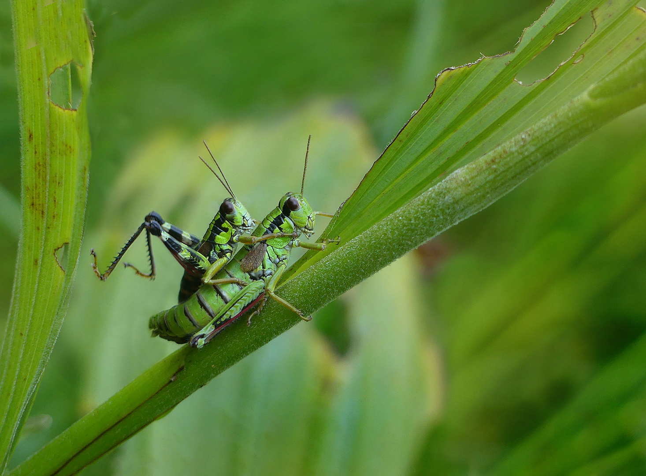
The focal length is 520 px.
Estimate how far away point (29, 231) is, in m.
0.05
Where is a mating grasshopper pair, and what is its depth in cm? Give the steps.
Position in the image: (221, 269)
Edges: (149, 321), (325, 213)
Span in pixels = sqrt((325 - 149)**2 + (321 - 213)**2) = 206 px
Real span ~ 2.8 cm
Distance = focal length * real span / span in pixels = 520 * 2.8 / 206 = 7.1 cm
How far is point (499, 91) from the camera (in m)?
0.05
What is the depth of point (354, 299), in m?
0.09
